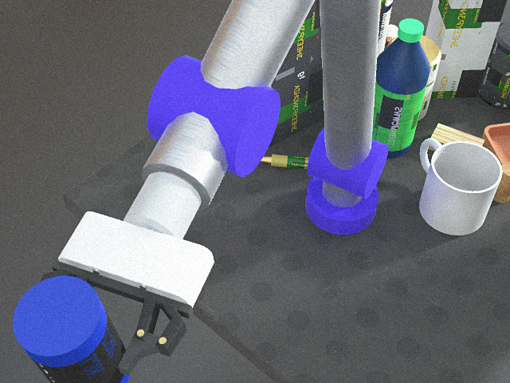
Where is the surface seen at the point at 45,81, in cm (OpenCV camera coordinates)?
(-57.1, -29.8, 205.1)

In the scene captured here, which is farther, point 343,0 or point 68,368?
point 343,0

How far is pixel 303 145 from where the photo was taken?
3.453 feet

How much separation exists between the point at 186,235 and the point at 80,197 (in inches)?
6.12

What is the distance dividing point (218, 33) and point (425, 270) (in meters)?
0.489

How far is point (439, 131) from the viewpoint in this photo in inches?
41.16

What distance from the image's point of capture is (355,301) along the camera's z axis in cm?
89.0

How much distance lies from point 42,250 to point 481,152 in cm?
108.0

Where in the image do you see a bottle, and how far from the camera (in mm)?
(400, 88), 942 mm

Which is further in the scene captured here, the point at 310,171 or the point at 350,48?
the point at 310,171

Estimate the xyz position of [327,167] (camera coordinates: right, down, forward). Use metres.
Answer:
(0.085, -0.029, 0.887)

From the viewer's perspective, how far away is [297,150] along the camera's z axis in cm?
104.6

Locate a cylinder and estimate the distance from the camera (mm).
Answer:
(504, 185), 966 mm

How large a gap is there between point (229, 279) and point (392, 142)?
29.6 centimetres

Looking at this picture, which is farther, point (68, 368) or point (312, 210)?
point (312, 210)

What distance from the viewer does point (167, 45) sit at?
2.159 metres

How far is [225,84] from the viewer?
538 mm

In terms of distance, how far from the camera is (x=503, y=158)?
3.406 feet

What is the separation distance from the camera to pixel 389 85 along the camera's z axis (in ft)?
3.101
